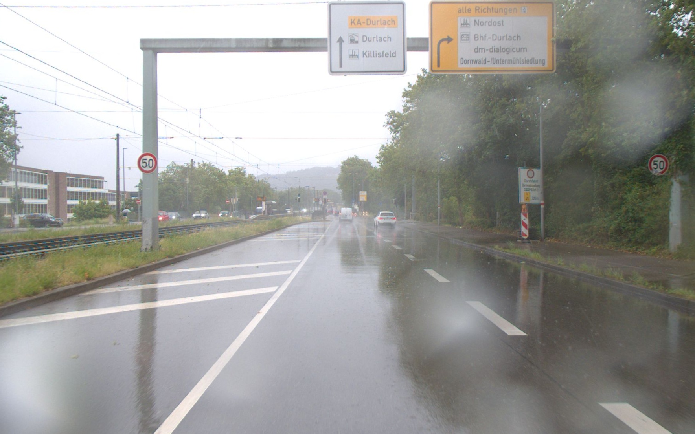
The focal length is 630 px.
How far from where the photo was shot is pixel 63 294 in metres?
10.6

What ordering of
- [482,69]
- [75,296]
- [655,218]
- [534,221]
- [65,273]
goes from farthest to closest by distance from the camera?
[534,221] > [655,218] > [482,69] > [65,273] > [75,296]

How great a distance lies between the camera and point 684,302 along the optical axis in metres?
10.8

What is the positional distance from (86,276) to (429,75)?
1083 centimetres

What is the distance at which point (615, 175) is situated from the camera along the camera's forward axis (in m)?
27.3

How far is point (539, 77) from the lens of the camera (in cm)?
1805

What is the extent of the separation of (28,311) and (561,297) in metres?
24.8

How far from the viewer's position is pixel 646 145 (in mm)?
26281

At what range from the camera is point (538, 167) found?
2929cm

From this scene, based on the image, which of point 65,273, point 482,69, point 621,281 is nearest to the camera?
point 65,273

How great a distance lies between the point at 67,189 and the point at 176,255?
350cm

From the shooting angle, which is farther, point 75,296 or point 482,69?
point 482,69

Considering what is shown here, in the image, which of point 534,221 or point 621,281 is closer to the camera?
point 621,281

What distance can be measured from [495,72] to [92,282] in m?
12.1

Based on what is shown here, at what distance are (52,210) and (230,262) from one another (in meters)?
5.08

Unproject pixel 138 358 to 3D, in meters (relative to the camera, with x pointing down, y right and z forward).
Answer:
(3.95, -6.09, 18.73)

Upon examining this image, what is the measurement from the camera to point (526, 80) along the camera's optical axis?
18.2m

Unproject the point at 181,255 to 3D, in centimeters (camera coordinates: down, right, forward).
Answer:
(108, -486, 1874)

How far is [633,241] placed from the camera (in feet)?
70.4

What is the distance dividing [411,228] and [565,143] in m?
13.6

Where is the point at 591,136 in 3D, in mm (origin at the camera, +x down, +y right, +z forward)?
(-3038, 9715, 24976)

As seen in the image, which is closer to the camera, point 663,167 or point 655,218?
point 663,167

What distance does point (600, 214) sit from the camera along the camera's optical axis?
25131mm
